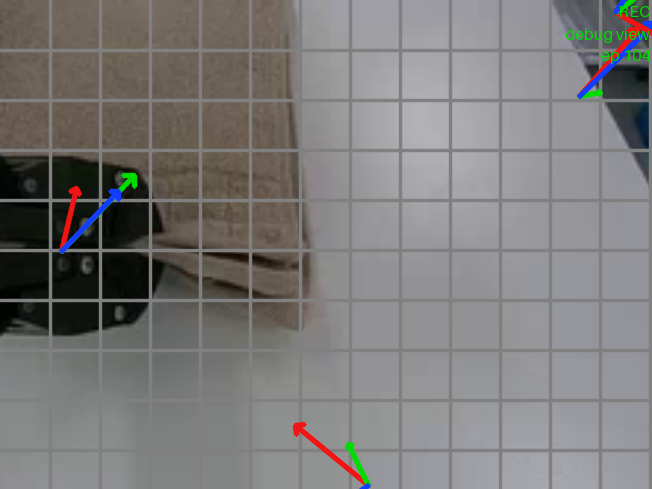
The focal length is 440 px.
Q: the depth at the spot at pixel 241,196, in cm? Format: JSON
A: {"value_cm": 23.0}
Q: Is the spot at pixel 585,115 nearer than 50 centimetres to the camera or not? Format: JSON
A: {"value": true}
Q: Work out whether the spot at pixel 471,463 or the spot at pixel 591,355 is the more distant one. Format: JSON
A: {"value": "spot at pixel 591,355"}
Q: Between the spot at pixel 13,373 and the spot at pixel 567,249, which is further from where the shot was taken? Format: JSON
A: {"value": "spot at pixel 567,249"}
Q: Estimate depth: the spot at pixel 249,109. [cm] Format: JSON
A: {"value_cm": 25.6}
